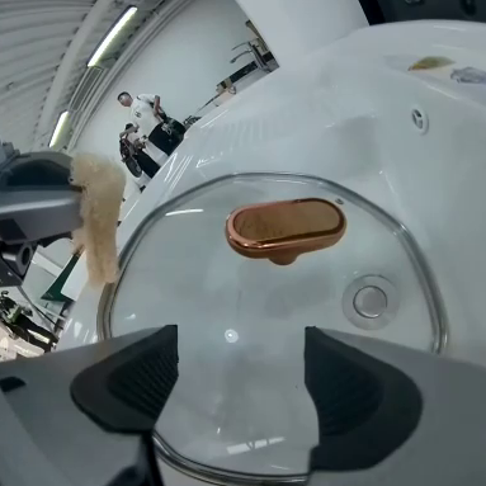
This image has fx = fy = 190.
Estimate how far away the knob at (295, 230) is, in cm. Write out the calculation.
True span: about 7.2 cm
Edges: (226, 238), (345, 226)
Span in the image = sqrt((345 - 226)^2 + (238 - 226)^2) = 120 px
Depth = focal length * true span / span in the image = 190 * 7.2 / 120 = 11.4 cm
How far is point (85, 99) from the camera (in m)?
3.04
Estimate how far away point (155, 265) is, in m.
0.20
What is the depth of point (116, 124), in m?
3.75
